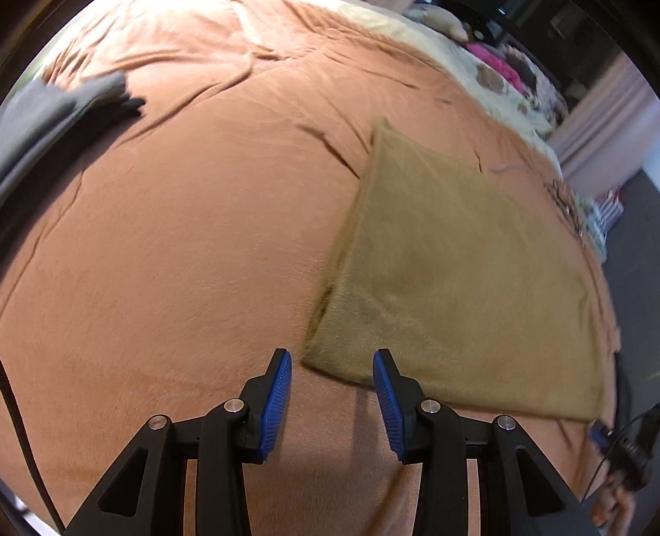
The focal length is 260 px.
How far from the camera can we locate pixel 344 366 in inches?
5.70

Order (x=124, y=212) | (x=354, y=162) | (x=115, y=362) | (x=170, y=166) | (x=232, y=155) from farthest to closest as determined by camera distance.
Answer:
(x=354, y=162), (x=232, y=155), (x=170, y=166), (x=124, y=212), (x=115, y=362)

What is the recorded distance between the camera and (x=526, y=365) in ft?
0.651

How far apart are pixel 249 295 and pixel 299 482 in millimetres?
112

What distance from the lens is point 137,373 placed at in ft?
0.339

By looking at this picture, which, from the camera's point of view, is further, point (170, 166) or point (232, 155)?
point (232, 155)

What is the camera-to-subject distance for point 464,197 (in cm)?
29.7

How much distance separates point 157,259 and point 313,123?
23.1 cm

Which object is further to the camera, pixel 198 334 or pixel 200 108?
pixel 200 108

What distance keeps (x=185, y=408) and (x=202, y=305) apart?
59 mm

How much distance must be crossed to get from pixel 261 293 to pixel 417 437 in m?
0.119

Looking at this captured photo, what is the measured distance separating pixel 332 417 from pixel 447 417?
3.38 inches

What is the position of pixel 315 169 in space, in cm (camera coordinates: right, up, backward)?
(-1.3, 9.1, -23.0)

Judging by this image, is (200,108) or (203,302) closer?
(203,302)

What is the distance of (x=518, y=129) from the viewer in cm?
71.5

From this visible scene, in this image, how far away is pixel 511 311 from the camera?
22.5 cm

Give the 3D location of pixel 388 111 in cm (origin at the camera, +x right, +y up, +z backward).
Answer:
(10.0, 27.1, -38.7)

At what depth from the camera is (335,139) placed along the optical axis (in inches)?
10.63

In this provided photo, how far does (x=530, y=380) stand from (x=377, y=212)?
0.229 meters

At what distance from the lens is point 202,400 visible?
0.112 meters

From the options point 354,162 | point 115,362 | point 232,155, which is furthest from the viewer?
point 354,162

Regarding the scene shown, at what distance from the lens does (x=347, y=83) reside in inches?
15.75

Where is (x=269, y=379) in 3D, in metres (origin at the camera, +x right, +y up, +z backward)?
(-0.021, -0.039, -0.086)
